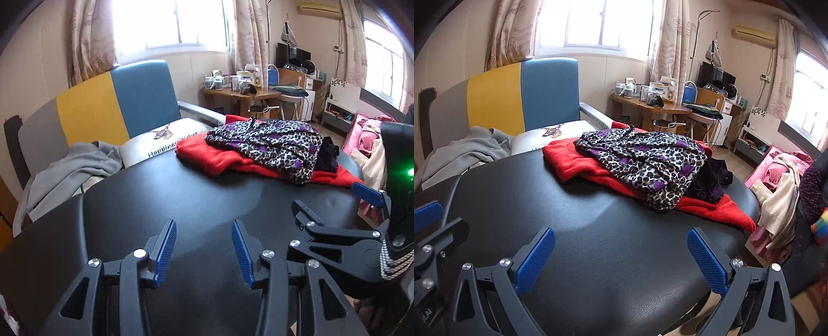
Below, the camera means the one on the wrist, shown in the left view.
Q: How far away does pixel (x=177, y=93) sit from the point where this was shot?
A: 116.3cm
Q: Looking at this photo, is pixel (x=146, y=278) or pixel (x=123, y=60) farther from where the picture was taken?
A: pixel (x=123, y=60)
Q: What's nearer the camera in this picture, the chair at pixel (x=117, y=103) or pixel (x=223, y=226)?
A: pixel (x=223, y=226)
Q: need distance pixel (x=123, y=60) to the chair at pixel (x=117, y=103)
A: 40.8cm
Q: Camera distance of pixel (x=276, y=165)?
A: 35.8cm
